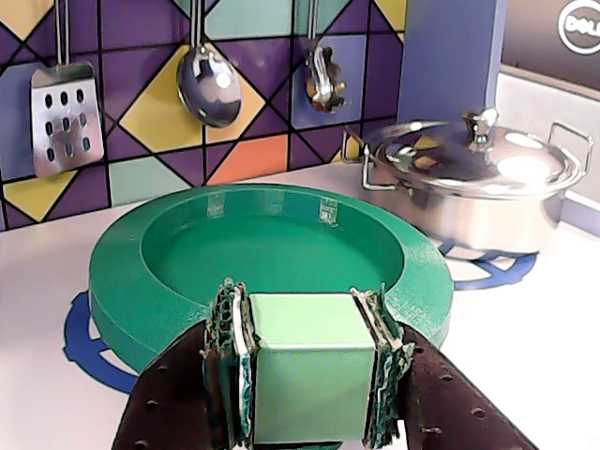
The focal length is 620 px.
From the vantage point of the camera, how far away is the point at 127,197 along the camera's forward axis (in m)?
0.378

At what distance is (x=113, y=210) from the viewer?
0.374 m

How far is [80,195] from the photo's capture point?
0.358 metres

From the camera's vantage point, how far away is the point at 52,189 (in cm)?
34.5

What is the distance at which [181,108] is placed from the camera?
1.242 ft

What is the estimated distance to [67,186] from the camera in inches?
13.81

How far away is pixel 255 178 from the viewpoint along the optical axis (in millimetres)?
430
